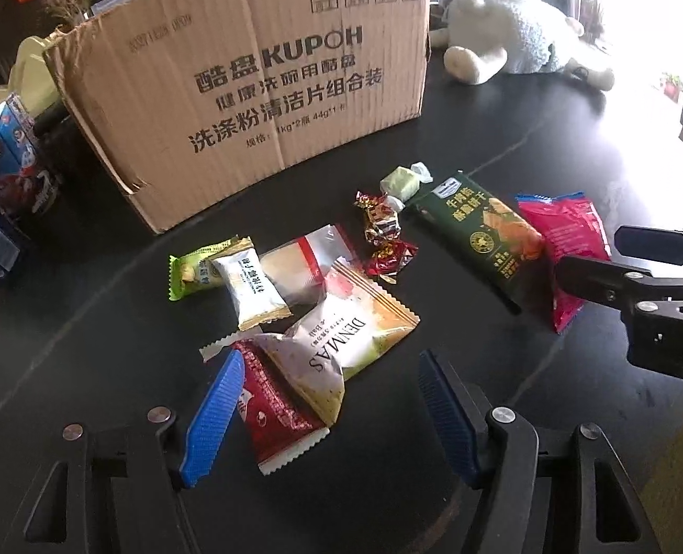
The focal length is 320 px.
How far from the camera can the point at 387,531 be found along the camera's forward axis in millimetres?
106

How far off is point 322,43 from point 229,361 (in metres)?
0.173

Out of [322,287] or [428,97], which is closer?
[322,287]

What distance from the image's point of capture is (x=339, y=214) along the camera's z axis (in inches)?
7.66

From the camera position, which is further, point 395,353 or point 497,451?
point 395,353

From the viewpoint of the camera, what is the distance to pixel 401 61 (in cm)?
18.7

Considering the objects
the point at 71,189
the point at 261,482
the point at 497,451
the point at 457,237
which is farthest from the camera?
the point at 71,189

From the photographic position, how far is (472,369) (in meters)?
0.141

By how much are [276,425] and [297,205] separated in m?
0.135

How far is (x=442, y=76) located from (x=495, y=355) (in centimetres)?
30.1

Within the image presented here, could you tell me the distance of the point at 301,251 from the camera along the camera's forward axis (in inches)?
6.71

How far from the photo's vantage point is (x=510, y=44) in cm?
26.0

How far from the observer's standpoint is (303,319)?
13.3 cm

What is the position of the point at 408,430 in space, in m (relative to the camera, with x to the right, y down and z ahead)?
(0.030, 0.068, 0.129)

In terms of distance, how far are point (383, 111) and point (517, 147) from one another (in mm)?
116

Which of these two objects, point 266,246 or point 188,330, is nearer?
point 188,330

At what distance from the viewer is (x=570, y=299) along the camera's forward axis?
0.139 metres

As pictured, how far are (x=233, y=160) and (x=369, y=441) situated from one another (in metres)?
0.177

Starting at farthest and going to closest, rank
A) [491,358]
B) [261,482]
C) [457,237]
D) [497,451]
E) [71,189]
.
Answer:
1. [71,189]
2. [457,237]
3. [491,358]
4. [261,482]
5. [497,451]

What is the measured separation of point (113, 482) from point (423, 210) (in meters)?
0.238

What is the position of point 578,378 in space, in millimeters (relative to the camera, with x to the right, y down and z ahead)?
(126, 54, 130)

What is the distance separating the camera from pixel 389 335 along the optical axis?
14.4 centimetres

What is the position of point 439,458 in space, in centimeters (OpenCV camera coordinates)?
(4.4, 8.0, 12.1)
